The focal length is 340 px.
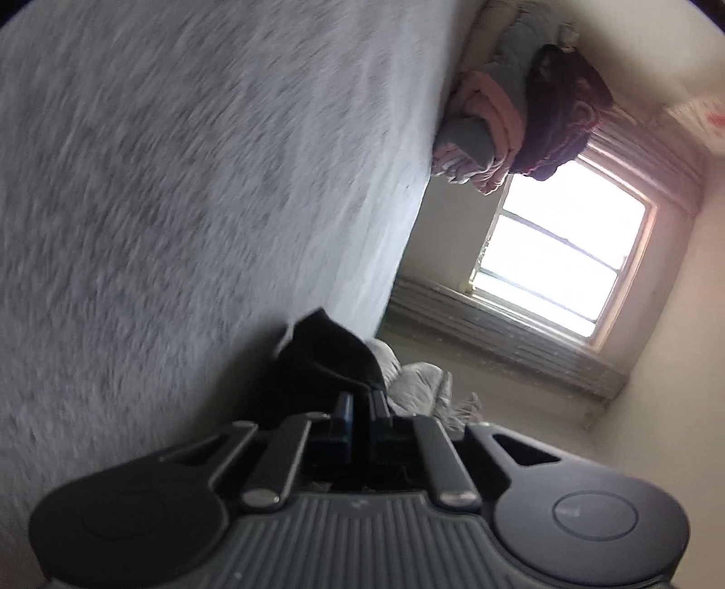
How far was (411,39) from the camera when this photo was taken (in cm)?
23.4

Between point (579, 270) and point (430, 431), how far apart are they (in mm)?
2765

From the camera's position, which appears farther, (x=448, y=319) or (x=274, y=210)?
(x=448, y=319)

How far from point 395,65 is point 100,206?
271 millimetres

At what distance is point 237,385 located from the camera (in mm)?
197

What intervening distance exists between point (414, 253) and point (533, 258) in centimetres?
93.8

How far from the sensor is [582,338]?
2.326m

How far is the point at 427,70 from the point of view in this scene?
0.370 metres

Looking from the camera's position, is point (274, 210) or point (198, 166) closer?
point (198, 166)

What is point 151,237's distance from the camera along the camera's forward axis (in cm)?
8.3

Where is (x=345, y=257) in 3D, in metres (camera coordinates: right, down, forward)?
(-0.015, -0.067, 0.367)

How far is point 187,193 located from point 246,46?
0.053 metres

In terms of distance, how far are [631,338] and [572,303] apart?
651mm

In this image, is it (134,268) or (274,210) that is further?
(274,210)

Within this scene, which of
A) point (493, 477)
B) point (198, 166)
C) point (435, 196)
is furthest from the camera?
point (435, 196)

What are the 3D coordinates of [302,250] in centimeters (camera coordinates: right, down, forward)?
(-3.8, -4.5, 22.1)

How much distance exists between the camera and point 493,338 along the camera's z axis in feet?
7.584

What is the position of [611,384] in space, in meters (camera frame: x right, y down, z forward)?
(2.126, 0.559, 2.241)

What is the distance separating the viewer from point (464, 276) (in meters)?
2.329

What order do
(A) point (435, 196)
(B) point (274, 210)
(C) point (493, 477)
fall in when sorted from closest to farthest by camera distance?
(C) point (493, 477), (B) point (274, 210), (A) point (435, 196)

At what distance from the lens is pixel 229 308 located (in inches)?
5.95

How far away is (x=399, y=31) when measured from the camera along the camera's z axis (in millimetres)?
197

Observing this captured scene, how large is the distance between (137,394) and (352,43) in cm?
19.8
